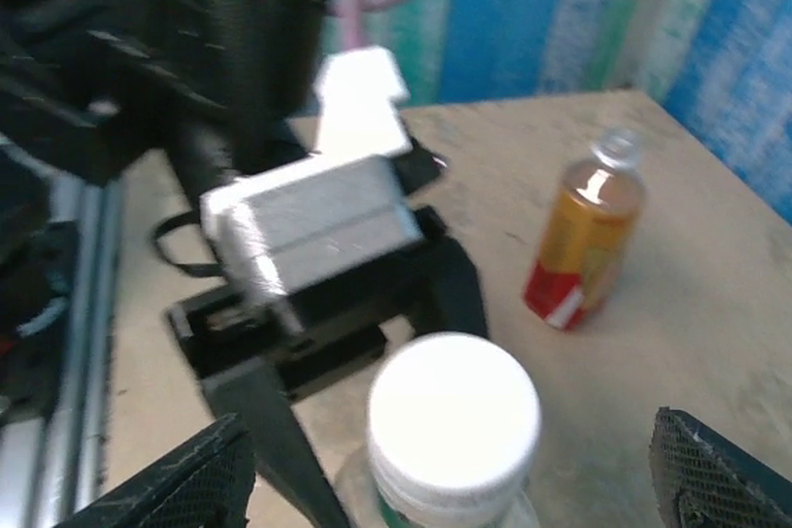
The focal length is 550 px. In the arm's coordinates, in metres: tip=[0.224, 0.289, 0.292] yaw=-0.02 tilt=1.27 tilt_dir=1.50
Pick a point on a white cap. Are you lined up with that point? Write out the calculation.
White cap: at (455, 405)
Going straight down, the gripper lands at: (440, 487)
Offset right in the image ≈ 0.003 m
Offset up in the image ≈ 0.016 m
Image right, in the arm's axes = (cos(yaw), sin(yaw)) = (cos(-0.02), sin(-0.02)) = (1.000, -0.020)
Image up, in the arm's axes = (-sin(yaw), cos(yaw)) = (0.020, 1.000)
Move = offset right × image right + offset up × image up = 0.003 × (1.000, -0.020) + 0.016 × (0.020, 1.000) = (0.003, 0.016) m
New position = tip + move = (0.224, 0.289) + (0.003, 0.016) = (0.227, 0.305) m
Length of the move = √(0.003² + 0.016²) = 0.016 m
Lined up (within 0.02 m)? 0.016 < 0.02, so yes
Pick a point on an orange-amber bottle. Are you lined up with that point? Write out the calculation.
Orange-amber bottle: at (600, 199)
Going straight down, the gripper lands at: (440, 487)
Offset right in the image ≈ 0.127 m
Offset up in the image ≈ 0.261 m
Image right, in the arm's axes = (cos(yaw), sin(yaw)) = (cos(-0.02), sin(-0.02)) = (1.000, -0.020)
Image up, in the arm's axes = (-sin(yaw), cos(yaw)) = (0.020, 1.000)
Move = offset right × image right + offset up × image up = 0.127 × (1.000, -0.020) + 0.261 × (0.020, 1.000) = (0.132, 0.258) m
New position = tip + move = (0.224, 0.289) + (0.132, 0.258) = (0.356, 0.547) m
Length of the move = √(0.132² + 0.258²) = 0.290 m
Lined up (within 0.02 m)? 0.290 ≥ 0.02, so no
